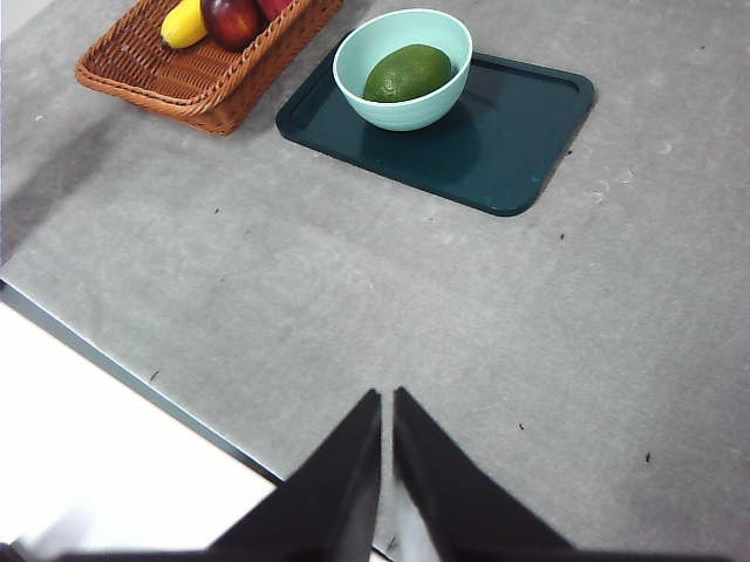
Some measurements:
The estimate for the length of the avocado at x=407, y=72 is 8 centimetres.
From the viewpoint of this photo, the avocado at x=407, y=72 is 45 centimetres away.
